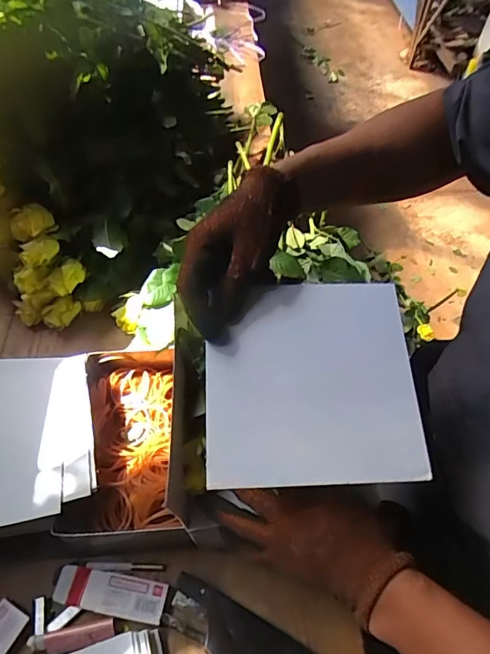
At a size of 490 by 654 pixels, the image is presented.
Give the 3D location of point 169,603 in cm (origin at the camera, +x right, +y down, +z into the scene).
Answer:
(-7.7, 28.3, 45.9)

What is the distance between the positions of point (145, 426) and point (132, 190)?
0.387m

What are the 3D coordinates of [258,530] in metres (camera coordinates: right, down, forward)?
(0.011, 0.166, 0.367)

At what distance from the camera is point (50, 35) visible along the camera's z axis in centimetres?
60.9

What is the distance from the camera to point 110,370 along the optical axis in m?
0.564

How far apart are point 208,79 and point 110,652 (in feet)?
3.131

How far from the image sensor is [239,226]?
0.344 metres

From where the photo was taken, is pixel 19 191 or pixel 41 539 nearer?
pixel 41 539

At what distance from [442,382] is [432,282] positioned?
5.000ft

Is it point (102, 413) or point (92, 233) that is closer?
point (102, 413)

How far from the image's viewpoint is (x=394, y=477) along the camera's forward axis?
31.4cm

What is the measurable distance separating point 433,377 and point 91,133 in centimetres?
59.0

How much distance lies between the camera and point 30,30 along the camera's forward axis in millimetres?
579

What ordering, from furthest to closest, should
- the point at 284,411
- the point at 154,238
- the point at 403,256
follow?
the point at 403,256
the point at 154,238
the point at 284,411

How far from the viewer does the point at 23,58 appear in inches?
22.96

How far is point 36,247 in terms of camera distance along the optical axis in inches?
23.41

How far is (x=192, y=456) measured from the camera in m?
0.399

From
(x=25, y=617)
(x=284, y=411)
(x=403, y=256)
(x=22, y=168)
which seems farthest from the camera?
(x=403, y=256)

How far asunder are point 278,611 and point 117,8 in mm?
860

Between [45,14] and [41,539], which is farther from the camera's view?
[45,14]

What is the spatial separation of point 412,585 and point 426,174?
1.159 feet

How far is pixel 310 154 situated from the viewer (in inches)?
14.89

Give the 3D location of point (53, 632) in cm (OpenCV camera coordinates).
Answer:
(-19.0, 30.3, 44.5)
